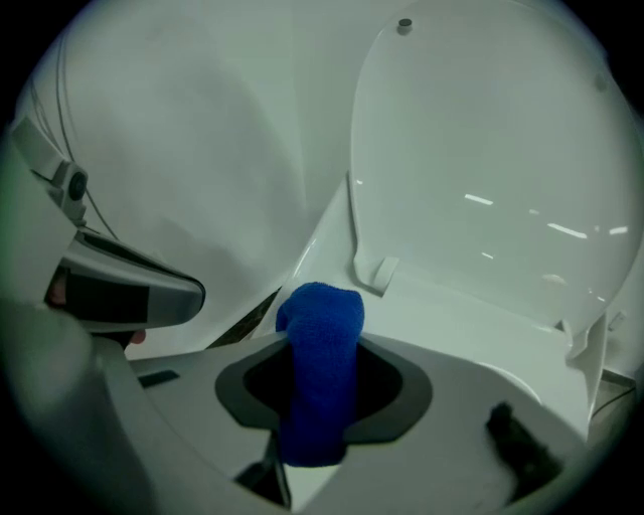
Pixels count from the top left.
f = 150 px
* **depth of the point at (290, 250) (cm):** 67
* **estimated depth of the point at (443, 139) (cm):** 10
* **the point at (309, 222) depth from viewpoint (cm):** 69
* **distance camera to the point at (278, 216) (cm):** 57
* **the point at (439, 248) or the point at (212, 231) nearer camera:** point at (439, 248)
* **distance the point at (278, 216) to the point at (309, 222) (cm):** 17
* **depth reading for the point at (337, 258) (cm):** 18
